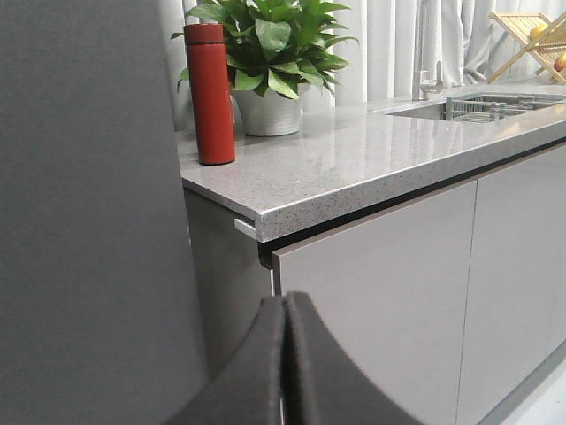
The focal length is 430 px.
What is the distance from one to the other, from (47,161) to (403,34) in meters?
1.60

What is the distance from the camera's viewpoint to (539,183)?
3.493 feet

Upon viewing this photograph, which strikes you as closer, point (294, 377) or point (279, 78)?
point (294, 377)

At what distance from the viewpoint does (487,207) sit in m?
0.93

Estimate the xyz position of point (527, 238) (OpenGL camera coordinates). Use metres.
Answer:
(0.618, -0.091, -1.098)

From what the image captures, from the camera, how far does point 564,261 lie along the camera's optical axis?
131.5cm

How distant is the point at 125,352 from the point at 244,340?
1.696ft

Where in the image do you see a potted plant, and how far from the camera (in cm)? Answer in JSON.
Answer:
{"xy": [265, 53], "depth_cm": 92.0}

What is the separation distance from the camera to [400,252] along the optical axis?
0.78 meters

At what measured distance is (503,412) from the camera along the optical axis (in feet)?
4.12

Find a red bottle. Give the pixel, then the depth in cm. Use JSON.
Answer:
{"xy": [210, 94], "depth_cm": 77.5}

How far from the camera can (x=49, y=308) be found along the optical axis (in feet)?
1.56

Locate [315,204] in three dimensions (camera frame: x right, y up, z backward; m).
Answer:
(0.051, -0.004, -0.627)

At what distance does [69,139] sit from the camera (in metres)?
0.45

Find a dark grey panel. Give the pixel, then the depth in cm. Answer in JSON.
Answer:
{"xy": [87, 220], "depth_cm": 47.7}

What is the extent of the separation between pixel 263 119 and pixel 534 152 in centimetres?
65.5

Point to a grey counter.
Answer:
(353, 168)

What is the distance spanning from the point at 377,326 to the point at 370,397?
2.511 ft

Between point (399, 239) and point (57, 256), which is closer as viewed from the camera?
point (57, 256)

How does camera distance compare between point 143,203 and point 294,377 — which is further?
point 143,203

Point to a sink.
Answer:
[478,106]

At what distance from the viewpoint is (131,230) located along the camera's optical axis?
512 mm
